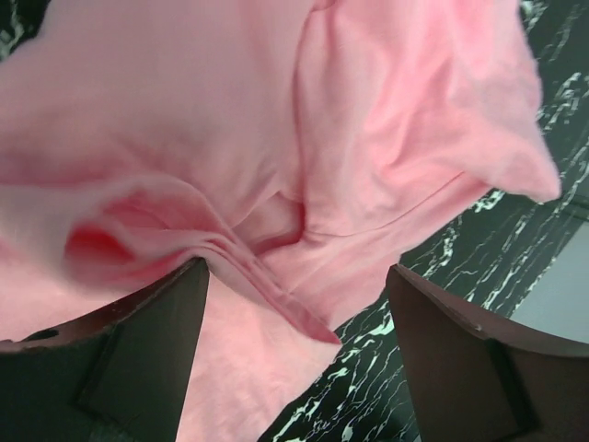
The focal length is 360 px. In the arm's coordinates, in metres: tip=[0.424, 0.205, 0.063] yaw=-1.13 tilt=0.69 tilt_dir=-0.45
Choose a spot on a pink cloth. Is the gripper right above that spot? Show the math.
Pink cloth: pixel (289, 142)
Where the gripper would land: (244, 229)
Offset right in the image: about 0.029 m
Offset up in the image: about 0.040 m
Image right, in the arm's axes = (cos(yaw), sin(yaw)) = (cos(-1.13), sin(-1.13)) = (0.427, -0.904)
Image up, in the arm's axes = (-sin(yaw), cos(yaw)) = (0.904, 0.427)
Move = offset right * image right + offset up * image up = 0.029 * (0.427, -0.904) + 0.040 * (0.904, 0.427) = (0.049, -0.009) m
Target = tip + move = (0.424, 0.205) + (0.049, -0.009) = (0.473, 0.196) m
Length of the move = sqrt(0.049^2 + (-0.009)^2) = 0.050 m
Lined up (within 0.02 m)? 0.050 >= 0.02, so no
